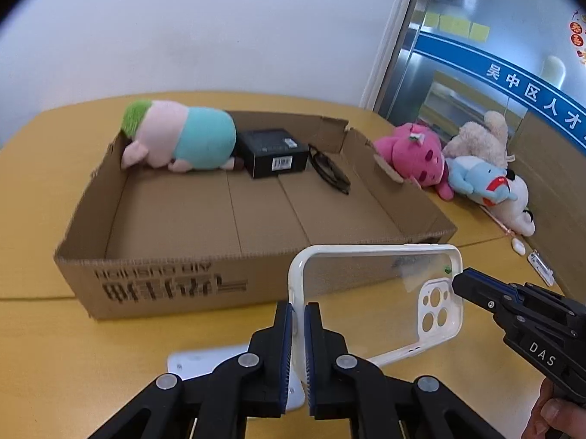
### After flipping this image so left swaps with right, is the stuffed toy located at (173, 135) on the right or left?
right

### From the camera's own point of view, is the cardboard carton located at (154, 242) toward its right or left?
left

